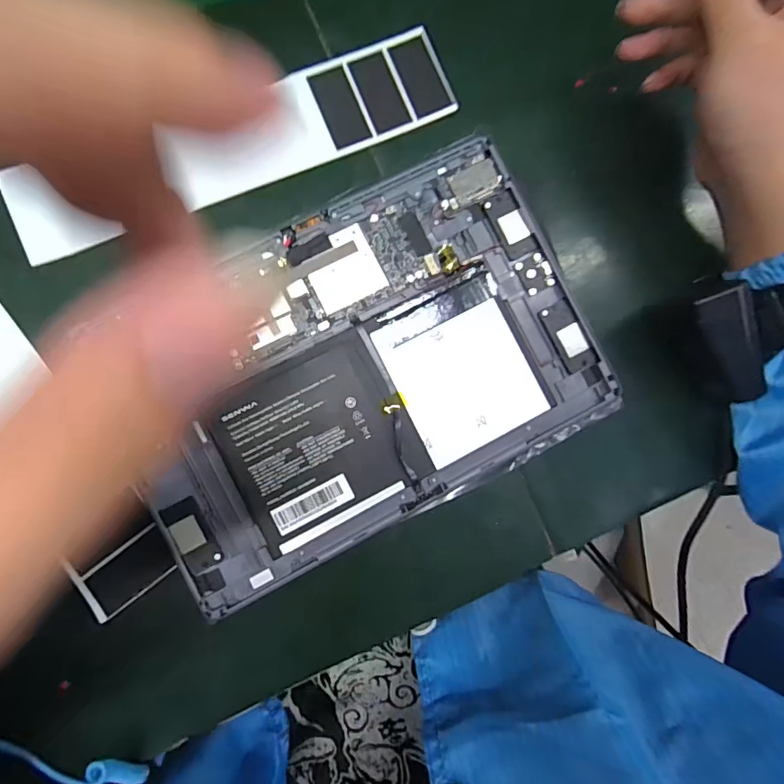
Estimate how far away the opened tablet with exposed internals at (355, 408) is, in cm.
25.7
